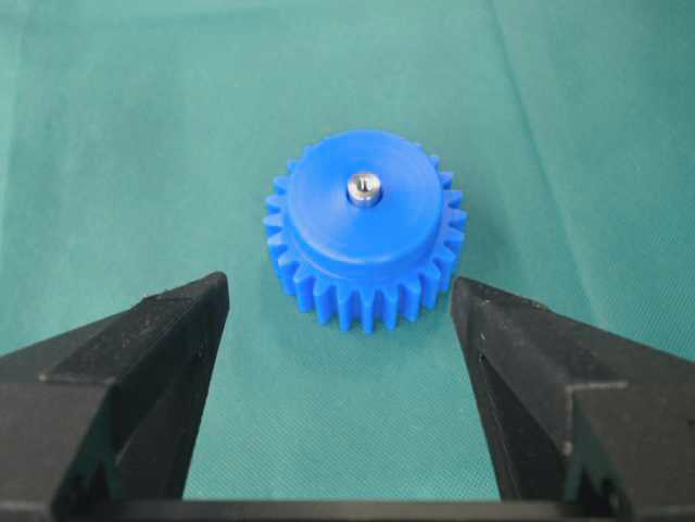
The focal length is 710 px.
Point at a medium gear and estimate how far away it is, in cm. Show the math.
Pixel: (365, 234)
Endpoints: (268, 250), (465, 211)
Size in pixels = sqrt((465 - 268)**2 + (250 - 211)**2) = 201 px
Physical size ~ 7.9 cm
Distance = focal length * physical size / size in pixels = 710 * 7.9 / 201 = 27.9 cm
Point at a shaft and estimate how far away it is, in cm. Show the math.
Pixel: (365, 188)
Endpoints: (346, 190), (381, 190)
Size in pixels = 381 - 346 = 35 px
Physical size ~ 1.3 cm
Distance = focal length * physical size / size in pixels = 710 * 1.3 / 35 = 26.4 cm
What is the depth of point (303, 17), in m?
0.36
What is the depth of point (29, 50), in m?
0.36
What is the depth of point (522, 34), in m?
0.35
